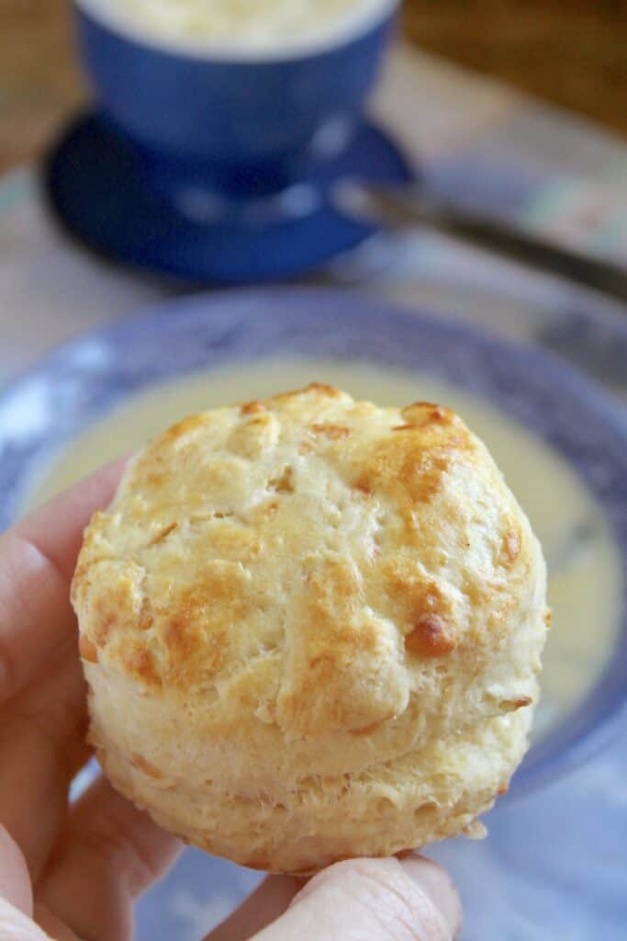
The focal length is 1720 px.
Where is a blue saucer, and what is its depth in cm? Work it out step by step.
Location: (203, 214)
Endpoints: (50, 200), (412, 178)
Span in the image = sqrt((412 - 50)^2 + (200 - 178)^2) = 363 px
Physical span ≈ 14.3 cm
Distance from the camera = focal length * physical span / span in the image = 1720 * 14.3 / 363 = 67.8 cm
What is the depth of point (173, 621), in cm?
41.8
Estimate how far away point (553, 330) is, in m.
0.66
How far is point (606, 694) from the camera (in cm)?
50.0
